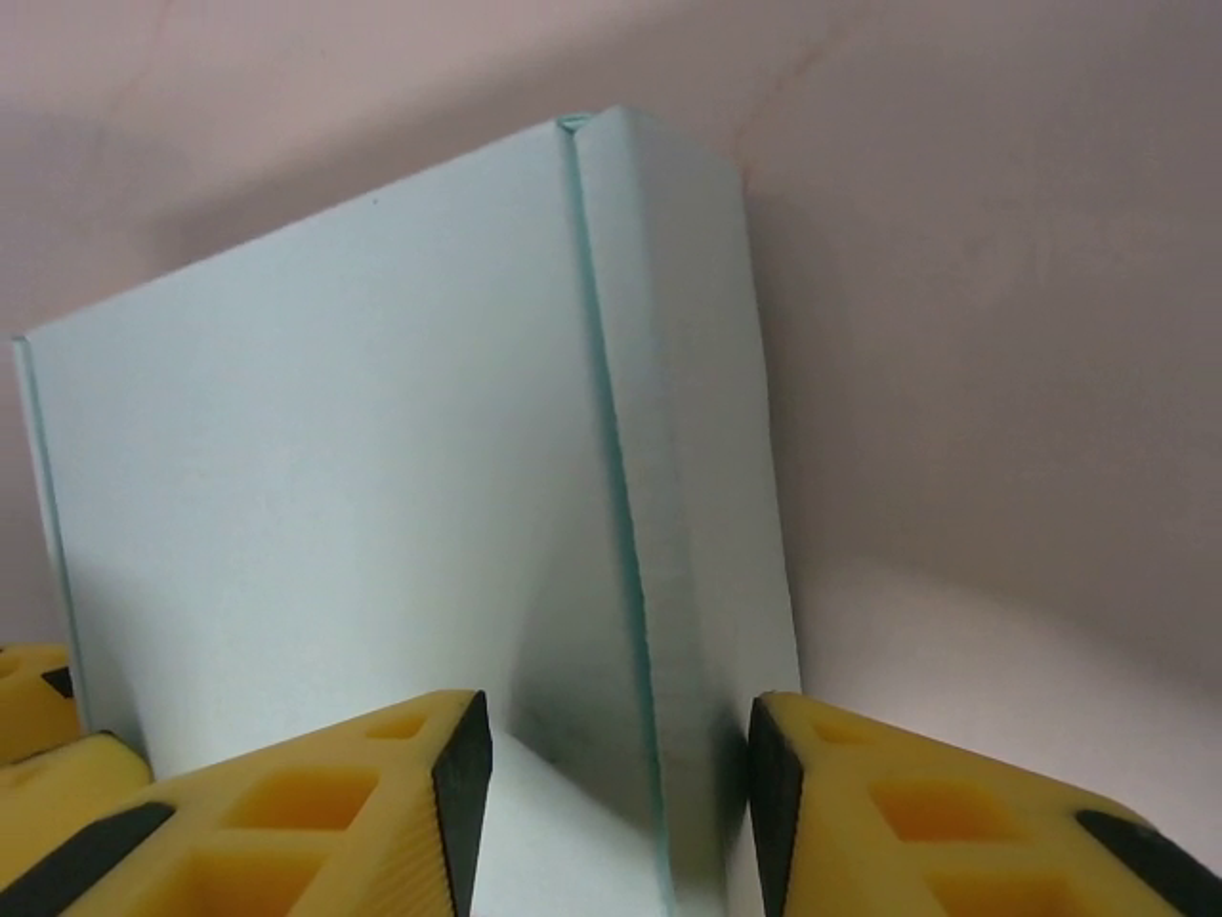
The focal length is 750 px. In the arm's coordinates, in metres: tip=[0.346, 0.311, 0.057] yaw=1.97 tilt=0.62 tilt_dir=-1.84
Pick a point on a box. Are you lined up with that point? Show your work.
Box: at (434, 438)
Going straight down, the gripper lands at: (618, 726)
Error right in the picture ≈ -0.029 m
Error up in the picture ≈ 0.035 m
Picture right, in the arm's axes = (cos(yaw), sin(yaw)) = (cos(1.97), sin(1.97)) = (-0.389, 0.921)
Picture up, in the arm's axes = (-sin(yaw), cos(yaw)) = (-0.921, -0.389)
Move = error right × picture right + error up × picture up = -0.029 × (-0.389, 0.921) + 0.035 × (-0.921, -0.389) = (-0.021, -0.040) m
New position = tip + move = (0.346, 0.311) + (-0.021, -0.040) = (0.325, 0.271) m
Length of the move = √((-0.021)² + (-0.040)²) = 0.045 m
Lined up (within 0.02 m)? 0.045 ≥ 0.02, so no
